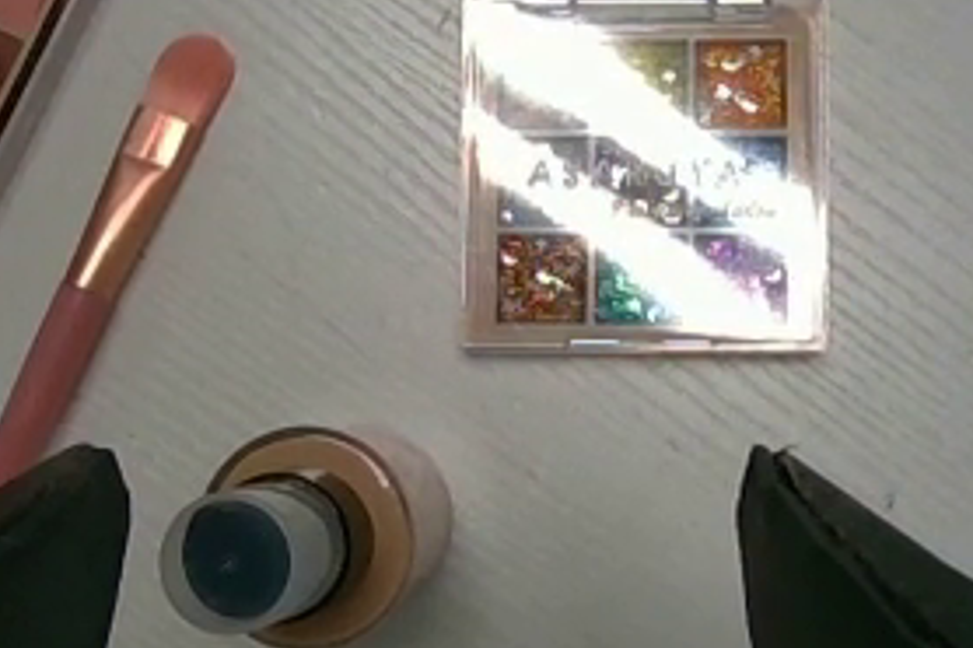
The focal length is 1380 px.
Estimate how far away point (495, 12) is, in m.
0.28
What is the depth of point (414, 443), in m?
0.27
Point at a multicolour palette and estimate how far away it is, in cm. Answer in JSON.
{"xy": [645, 215], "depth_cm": 27.2}
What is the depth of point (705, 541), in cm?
26.7
